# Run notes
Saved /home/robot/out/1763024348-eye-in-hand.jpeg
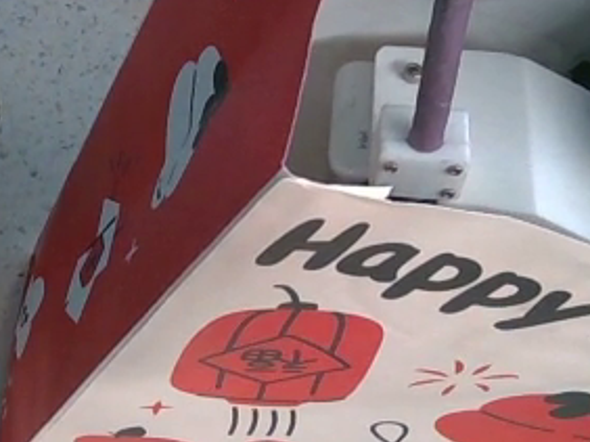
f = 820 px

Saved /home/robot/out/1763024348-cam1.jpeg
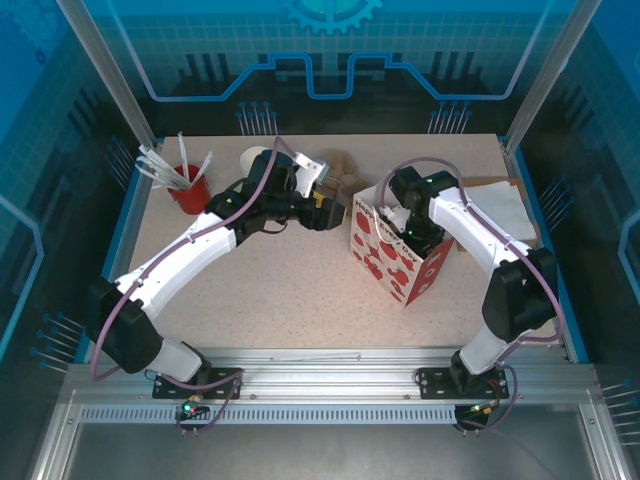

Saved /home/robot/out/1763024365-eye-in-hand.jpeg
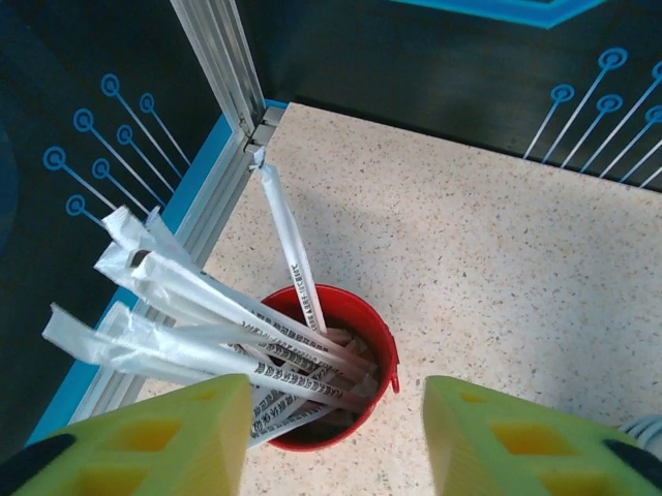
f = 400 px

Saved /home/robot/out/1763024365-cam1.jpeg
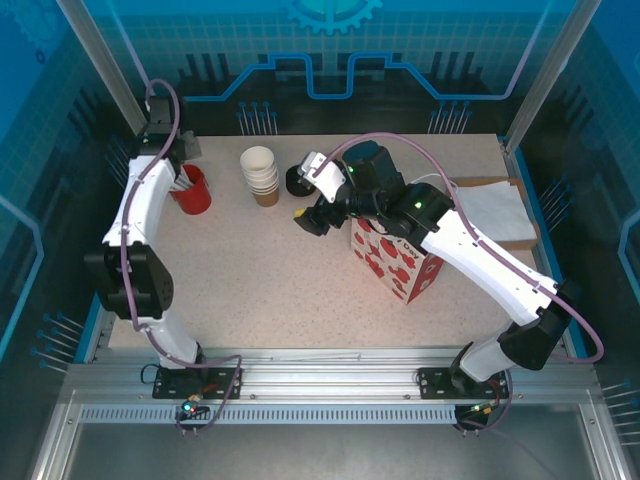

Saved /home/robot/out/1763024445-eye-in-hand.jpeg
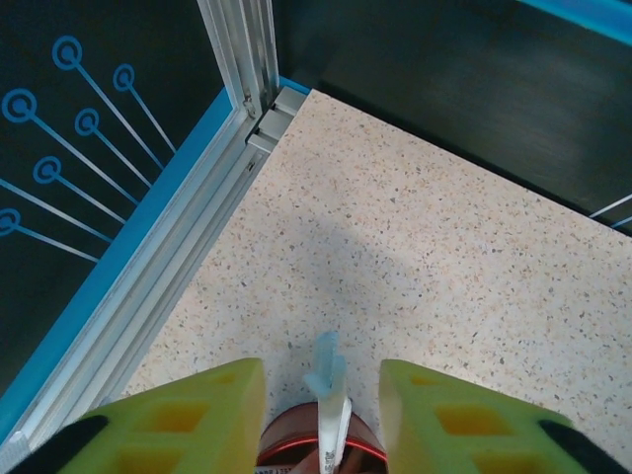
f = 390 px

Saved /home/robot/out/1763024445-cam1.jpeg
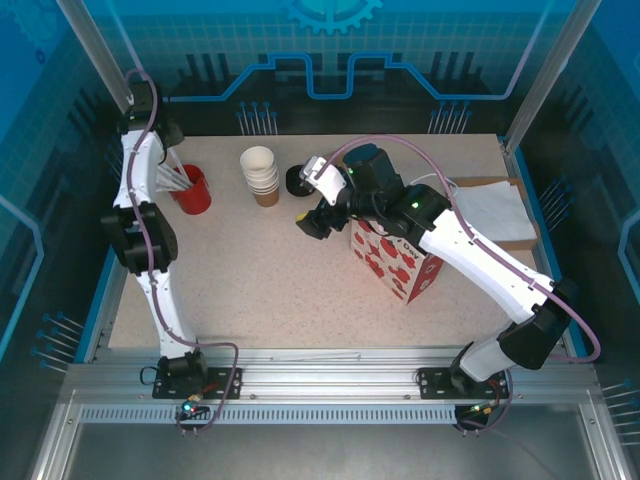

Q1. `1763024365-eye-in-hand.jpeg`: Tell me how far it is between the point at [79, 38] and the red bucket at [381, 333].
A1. Approximately 29.2 cm

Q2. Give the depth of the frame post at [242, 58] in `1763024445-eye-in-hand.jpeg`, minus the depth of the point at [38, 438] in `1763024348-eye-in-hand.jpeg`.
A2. 7.9 cm

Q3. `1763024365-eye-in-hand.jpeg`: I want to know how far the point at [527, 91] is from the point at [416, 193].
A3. Approximately 13.0 cm

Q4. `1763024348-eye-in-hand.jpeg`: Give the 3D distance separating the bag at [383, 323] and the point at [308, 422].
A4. Approximately 6.6 cm

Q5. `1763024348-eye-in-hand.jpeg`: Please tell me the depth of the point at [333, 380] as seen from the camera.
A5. Approximately 19.2 cm

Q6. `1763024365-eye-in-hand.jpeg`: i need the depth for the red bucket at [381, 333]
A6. Approximately 24.5 cm

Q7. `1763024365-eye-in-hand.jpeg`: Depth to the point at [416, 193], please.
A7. Approximately 40.2 cm

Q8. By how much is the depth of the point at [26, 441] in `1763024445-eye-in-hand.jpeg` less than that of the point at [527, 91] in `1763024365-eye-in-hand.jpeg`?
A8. 6.2 cm

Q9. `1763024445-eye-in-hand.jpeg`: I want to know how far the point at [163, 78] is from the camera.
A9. Approximately 27.6 cm

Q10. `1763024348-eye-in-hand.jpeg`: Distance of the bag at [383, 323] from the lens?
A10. Approximately 16.6 cm

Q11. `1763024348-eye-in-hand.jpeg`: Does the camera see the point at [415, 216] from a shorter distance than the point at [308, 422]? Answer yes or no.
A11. Yes

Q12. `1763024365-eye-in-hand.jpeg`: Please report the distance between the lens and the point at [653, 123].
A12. Approximately 32.5 cm

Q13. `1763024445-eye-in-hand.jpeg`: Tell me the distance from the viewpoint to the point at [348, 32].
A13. Approximately 27.8 cm

